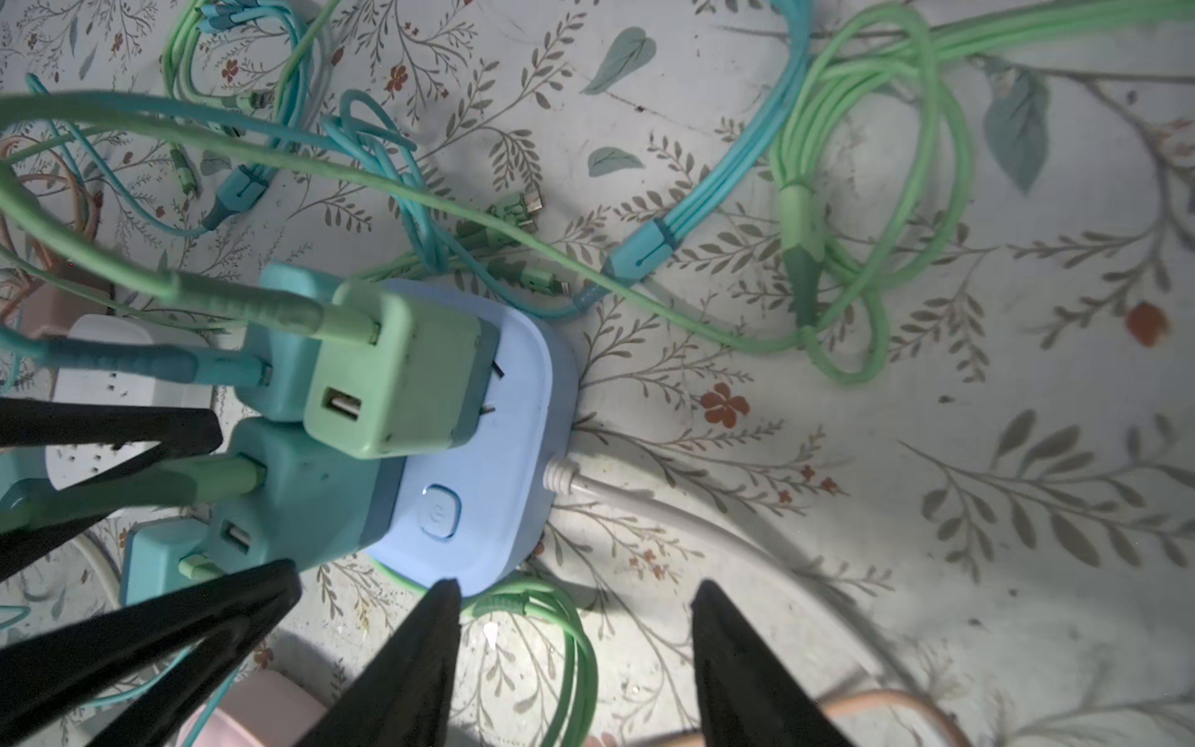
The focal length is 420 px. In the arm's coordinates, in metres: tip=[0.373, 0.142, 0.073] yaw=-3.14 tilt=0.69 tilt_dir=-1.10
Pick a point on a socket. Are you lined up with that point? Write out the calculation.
Socket: pixel (89, 385)
Where the gripper would land if lowered straight down: (632, 534)
Error right in the picture: about -0.297 m
Error up in the picture: about 0.058 m
Picture right, in the arm's axes = (cos(yaw), sin(yaw)) = (cos(-3.14), sin(-3.14)) = (-1.000, -0.002)
Picture up, in the arm's axes = (-sin(yaw), cos(yaw)) = (0.002, -1.000)
Move = error right * picture right + error up * picture up = -0.297 * (-1.000, -0.002) + 0.058 * (0.002, -1.000) = (0.297, -0.057) m
New position = tip + move = (0.373, 0.142) + (0.297, -0.057) = (0.670, 0.085) m
Length of the move = sqrt(0.297^2 + (-0.057)^2) = 0.302 m
Lined up (within 0.02 m)? 0.302 >= 0.02, so no
